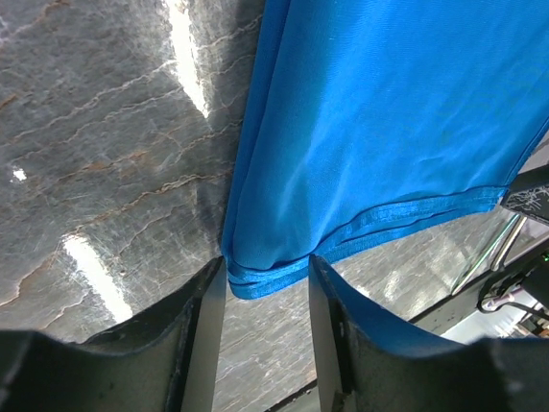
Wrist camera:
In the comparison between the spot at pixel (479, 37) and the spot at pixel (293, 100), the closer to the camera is the spot at pixel (293, 100).
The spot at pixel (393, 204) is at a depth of 218 millimeters.
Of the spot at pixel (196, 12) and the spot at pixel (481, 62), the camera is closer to the spot at pixel (196, 12).
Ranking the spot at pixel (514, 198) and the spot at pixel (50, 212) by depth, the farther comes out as the spot at pixel (514, 198).
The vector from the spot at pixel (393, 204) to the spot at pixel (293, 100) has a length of 116 millimeters.
